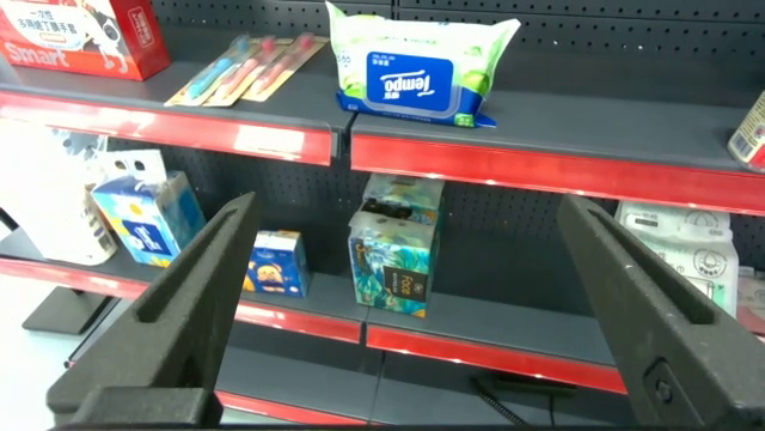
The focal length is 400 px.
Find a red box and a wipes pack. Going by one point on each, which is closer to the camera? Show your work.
Red box: at (72, 35), depth ≈ 51.6 cm
Wipes pack: at (426, 73), depth ≈ 41.5 cm
Comparison: 41.5 < 51.6
Closer to the camera: wipes pack
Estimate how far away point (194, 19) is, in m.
0.689
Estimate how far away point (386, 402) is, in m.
0.976
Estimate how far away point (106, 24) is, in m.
0.492
